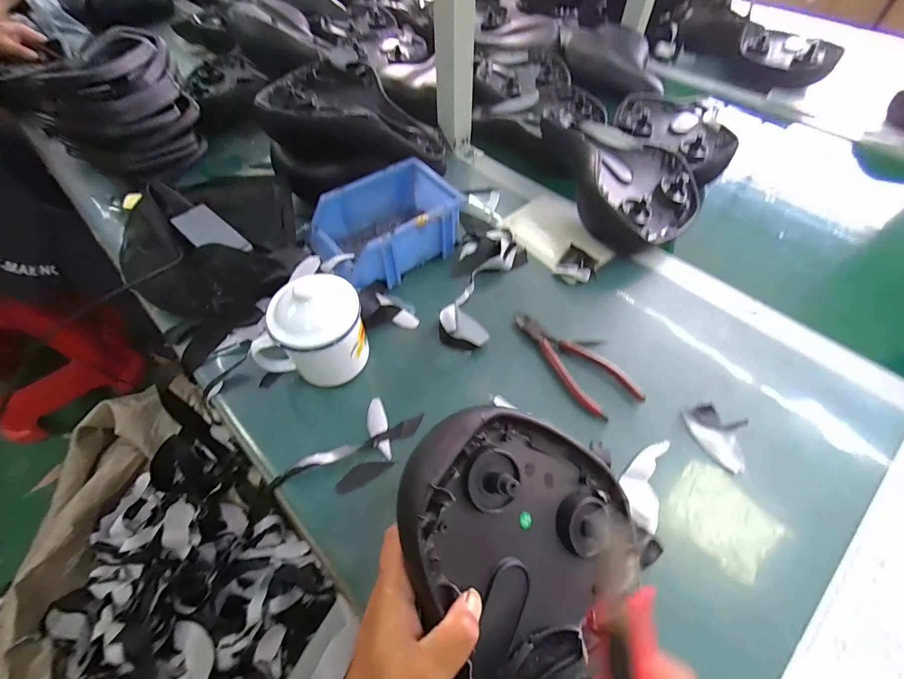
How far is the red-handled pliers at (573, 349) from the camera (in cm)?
42.3
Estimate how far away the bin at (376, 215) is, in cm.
50.0
